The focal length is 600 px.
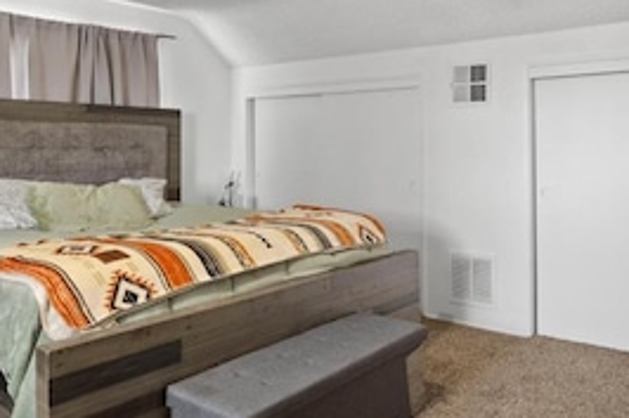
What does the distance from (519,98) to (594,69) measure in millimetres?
517

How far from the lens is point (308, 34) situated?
4.62m

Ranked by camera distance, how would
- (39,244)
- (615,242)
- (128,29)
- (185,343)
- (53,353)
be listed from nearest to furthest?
(53,353) < (185,343) < (39,244) < (615,242) < (128,29)

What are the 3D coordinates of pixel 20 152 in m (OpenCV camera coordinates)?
(-1.91, -0.40, 4.03)

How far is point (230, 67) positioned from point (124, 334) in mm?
3879

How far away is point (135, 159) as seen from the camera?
182 inches

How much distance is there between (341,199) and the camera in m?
5.06

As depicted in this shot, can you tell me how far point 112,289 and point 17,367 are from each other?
37cm

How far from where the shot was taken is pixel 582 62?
3.65 metres

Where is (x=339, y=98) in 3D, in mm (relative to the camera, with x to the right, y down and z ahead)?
(231, -970, 4995)

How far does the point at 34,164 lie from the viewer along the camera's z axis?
161 inches

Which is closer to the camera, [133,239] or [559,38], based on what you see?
[133,239]

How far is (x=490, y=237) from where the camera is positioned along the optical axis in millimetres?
4178

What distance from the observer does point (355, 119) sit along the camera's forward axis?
490 cm

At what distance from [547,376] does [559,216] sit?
1154 millimetres

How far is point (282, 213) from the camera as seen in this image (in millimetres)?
3489

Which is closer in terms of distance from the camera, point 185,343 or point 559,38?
point 185,343

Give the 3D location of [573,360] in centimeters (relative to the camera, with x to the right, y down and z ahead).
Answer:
(156, 88, 356)

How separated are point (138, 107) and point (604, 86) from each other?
134 inches

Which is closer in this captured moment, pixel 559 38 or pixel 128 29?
pixel 559 38

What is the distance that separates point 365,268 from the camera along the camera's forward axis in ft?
10.2

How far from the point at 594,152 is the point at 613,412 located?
5.48 ft

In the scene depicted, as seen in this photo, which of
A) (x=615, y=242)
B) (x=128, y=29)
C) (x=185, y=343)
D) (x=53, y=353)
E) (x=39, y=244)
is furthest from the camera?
(x=128, y=29)
